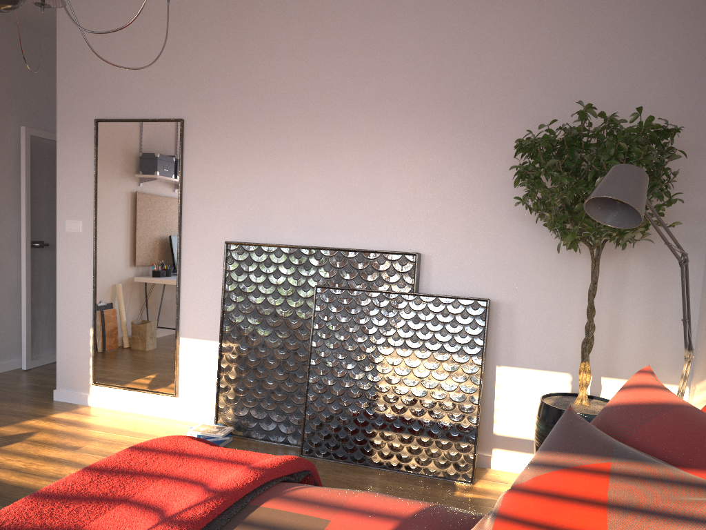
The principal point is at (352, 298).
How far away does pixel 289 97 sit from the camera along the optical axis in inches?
148

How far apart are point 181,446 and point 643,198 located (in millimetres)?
1716

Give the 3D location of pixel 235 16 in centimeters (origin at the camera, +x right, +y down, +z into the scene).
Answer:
(-74, -177, 382)

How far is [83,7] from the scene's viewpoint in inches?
163

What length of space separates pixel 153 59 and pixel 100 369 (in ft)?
7.08

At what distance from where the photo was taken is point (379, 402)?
3.51 metres

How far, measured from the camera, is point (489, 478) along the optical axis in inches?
136

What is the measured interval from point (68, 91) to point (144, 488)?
3.46 metres

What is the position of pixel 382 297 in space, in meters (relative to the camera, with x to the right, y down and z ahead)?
(0.17, -0.01, 3.53)

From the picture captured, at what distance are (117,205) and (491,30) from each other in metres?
2.65

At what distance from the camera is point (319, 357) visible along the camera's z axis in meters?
3.63

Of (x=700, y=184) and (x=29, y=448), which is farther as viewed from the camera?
(x=29, y=448)

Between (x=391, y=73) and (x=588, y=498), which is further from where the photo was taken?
(x=391, y=73)

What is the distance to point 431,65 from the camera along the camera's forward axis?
11.5 feet

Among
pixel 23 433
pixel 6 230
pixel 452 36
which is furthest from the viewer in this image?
pixel 6 230

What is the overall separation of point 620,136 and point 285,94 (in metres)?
2.02

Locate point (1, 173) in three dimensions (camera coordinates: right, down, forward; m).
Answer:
(-2.91, -1.03, 5.06)

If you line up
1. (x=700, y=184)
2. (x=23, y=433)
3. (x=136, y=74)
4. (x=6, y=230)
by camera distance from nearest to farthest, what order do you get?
(x=700, y=184) → (x=23, y=433) → (x=136, y=74) → (x=6, y=230)

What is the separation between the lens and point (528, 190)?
2.88 metres

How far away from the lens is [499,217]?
136 inches

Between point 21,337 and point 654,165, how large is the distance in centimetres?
512

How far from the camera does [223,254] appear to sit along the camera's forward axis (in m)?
3.99

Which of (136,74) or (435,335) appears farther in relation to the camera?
(136,74)
